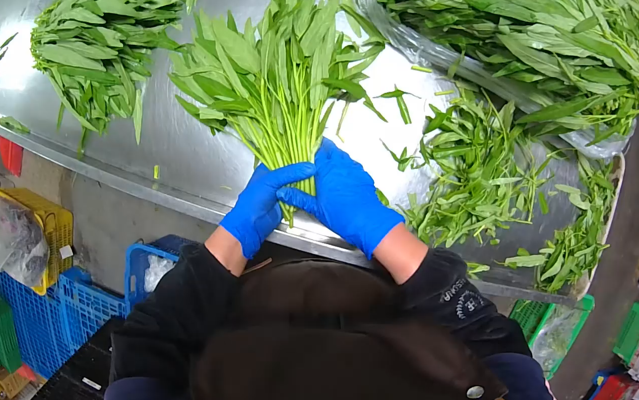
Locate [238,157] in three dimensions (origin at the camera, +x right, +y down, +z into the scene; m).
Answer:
(-0.132, -0.069, 0.490)

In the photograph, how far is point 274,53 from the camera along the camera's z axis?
0.396m

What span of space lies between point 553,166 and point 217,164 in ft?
2.181

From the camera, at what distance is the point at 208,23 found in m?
0.440

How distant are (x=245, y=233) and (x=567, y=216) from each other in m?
0.675

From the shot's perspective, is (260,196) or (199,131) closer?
(260,196)

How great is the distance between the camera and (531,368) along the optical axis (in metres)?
0.228

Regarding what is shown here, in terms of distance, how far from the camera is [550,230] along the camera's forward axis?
0.538m

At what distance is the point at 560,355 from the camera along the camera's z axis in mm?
1209

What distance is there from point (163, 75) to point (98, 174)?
20.8cm

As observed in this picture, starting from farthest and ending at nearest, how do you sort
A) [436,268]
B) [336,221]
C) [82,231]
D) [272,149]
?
1. [82,231]
2. [272,149]
3. [336,221]
4. [436,268]

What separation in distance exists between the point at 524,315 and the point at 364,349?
5.240 feet

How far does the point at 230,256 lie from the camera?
0.361 m

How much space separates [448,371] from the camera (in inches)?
8.39

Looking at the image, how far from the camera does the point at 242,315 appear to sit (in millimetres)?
363

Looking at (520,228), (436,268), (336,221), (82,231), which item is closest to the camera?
(436,268)

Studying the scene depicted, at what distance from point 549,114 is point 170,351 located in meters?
0.603

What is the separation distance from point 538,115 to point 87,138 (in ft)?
2.708

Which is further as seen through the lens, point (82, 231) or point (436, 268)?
point (82, 231)

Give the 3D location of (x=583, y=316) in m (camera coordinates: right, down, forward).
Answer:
(1.485, 0.691, 1.185)

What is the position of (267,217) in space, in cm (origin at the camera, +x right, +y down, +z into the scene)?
(-6.6, 2.2, 38.8)

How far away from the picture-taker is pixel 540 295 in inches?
20.39

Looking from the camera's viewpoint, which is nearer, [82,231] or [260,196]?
[260,196]
